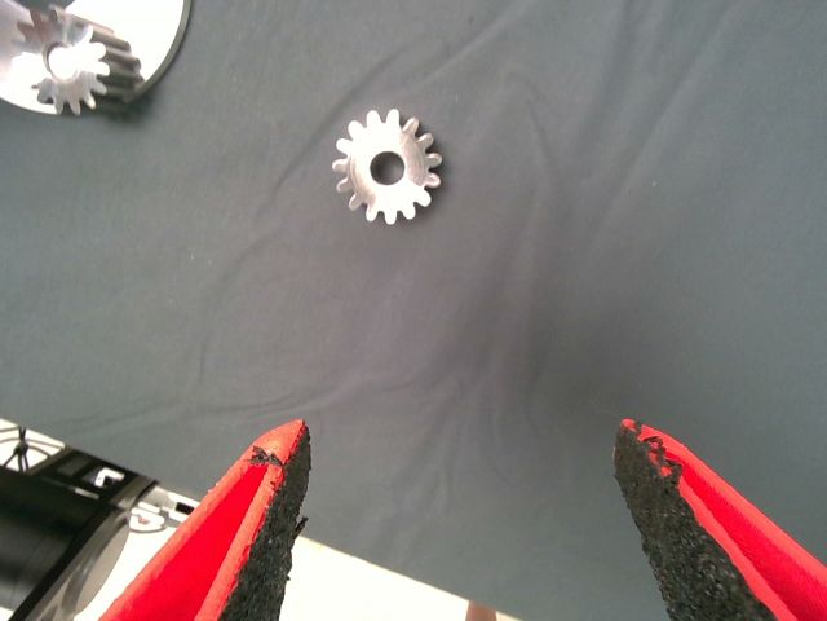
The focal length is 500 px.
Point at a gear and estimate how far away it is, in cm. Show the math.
Location: (375, 139)
Opposite edges: (354, 120), (414, 204)
Span in pixels = √((414 − 354)² + (204 − 120)²) = 103 px
Actual span ≈ 4.9 cm
Depth = focal length × actual span ÷ span in pixels = 500 × 4.9 ÷ 103 = 23.8 cm
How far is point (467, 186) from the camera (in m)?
0.253
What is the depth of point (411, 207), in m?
0.249
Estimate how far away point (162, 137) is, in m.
0.251
